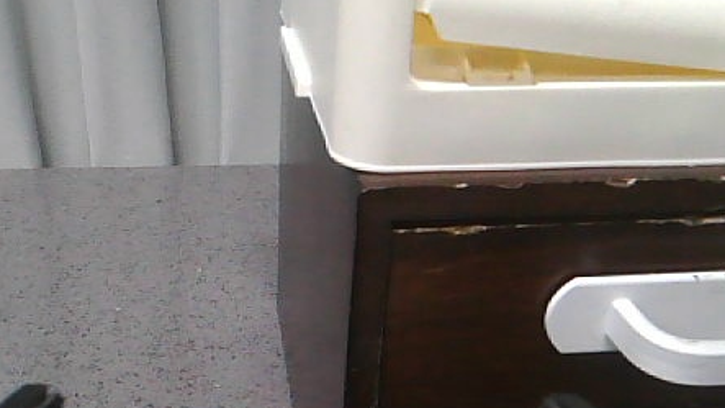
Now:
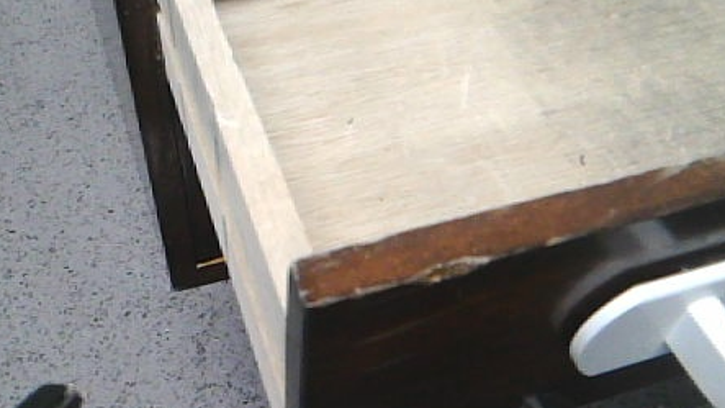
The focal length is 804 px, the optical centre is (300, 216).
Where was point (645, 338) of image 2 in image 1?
moved
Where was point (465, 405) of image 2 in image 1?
moved
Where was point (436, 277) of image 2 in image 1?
moved
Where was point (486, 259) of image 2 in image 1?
moved
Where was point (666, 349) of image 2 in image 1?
moved
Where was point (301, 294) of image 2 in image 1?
moved
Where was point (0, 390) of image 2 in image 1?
out of view
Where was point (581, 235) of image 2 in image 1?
moved
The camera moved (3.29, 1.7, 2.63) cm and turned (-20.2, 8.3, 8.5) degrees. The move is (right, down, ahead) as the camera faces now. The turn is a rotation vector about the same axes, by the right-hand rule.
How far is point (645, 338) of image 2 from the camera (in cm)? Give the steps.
Same point in image 1: it moved, so can't triangulate
Estimated depth ≈ 15.8 cm
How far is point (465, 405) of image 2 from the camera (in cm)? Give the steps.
Same point in image 1: it moved, so can't triangulate
Estimated depth ≈ 16.6 cm
